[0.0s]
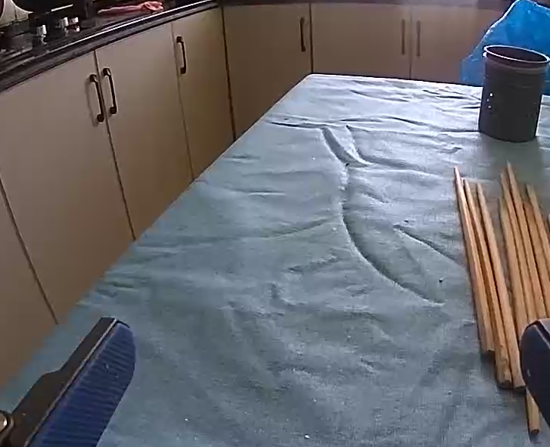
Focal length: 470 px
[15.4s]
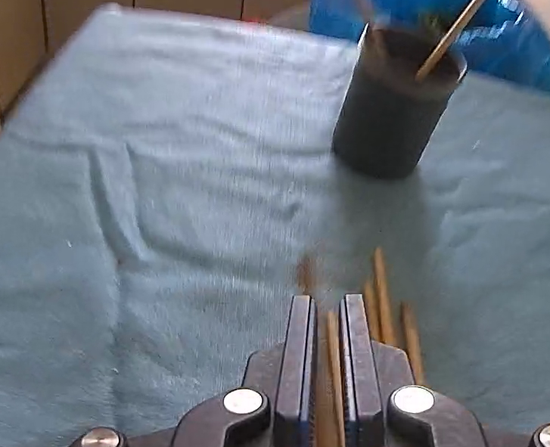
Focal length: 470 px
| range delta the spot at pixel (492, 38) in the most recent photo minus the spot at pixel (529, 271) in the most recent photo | 20.9 cm |
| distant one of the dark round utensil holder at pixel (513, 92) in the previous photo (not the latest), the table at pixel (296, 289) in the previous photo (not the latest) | the dark round utensil holder |
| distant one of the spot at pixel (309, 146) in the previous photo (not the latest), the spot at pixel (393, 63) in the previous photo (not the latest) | the spot at pixel (393, 63) in the previous photo (not the latest) |
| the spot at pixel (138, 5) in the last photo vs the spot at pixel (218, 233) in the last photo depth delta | 106.8 cm |
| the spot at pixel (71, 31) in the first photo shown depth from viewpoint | 112.2 cm |
